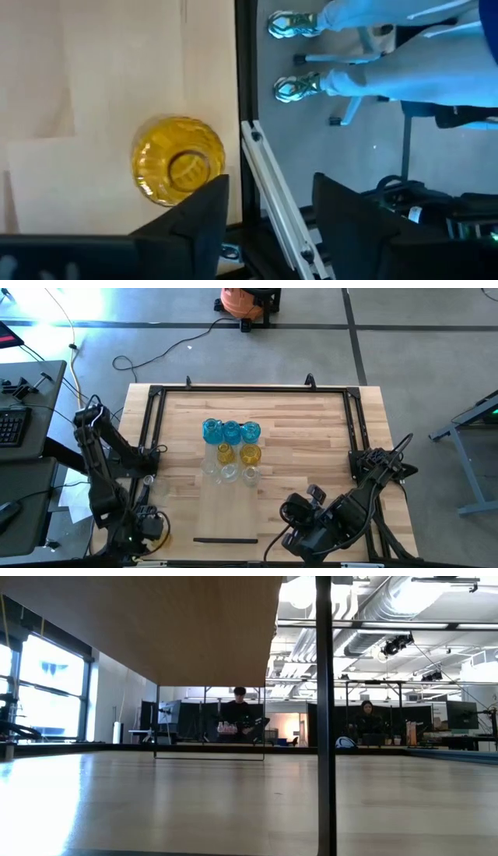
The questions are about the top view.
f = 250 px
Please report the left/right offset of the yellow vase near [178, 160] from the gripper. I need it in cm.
left: 5.2 centimeters
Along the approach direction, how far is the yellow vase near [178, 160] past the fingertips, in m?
0.037 meters
